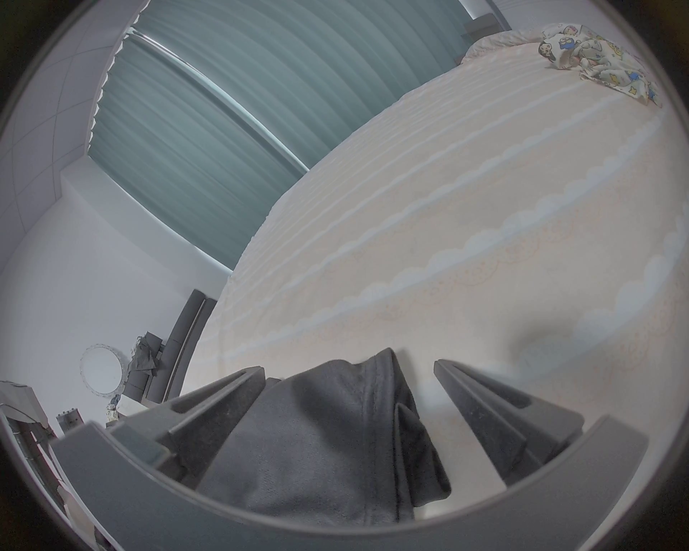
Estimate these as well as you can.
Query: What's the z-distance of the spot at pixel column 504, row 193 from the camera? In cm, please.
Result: Approximately 10 centimeters.
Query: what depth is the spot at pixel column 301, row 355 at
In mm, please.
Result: It's roughly 157 millimeters from the lens.
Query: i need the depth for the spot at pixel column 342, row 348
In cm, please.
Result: Roughly 13 centimeters.
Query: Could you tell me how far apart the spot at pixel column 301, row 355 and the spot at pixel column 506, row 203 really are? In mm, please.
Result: I get 205 millimeters.
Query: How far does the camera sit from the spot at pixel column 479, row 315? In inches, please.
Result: The depth is 3 inches.
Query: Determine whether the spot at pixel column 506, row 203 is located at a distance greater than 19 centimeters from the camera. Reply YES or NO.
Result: NO.
